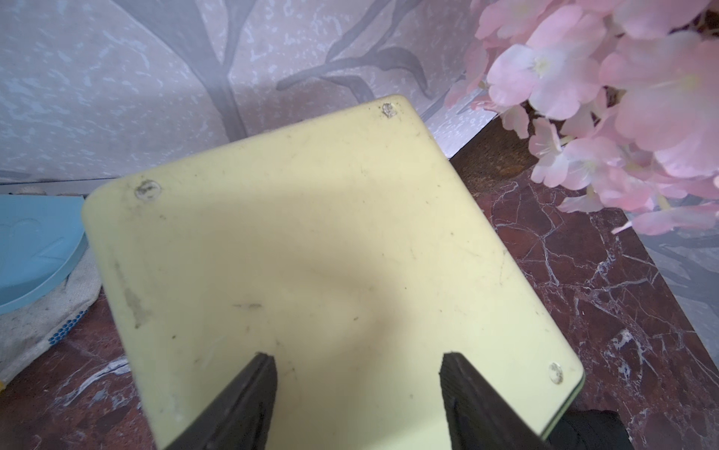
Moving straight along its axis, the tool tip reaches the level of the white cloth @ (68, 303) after 5 inches.
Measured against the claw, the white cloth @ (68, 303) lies left.
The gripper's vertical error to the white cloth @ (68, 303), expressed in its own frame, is 4 inches down.
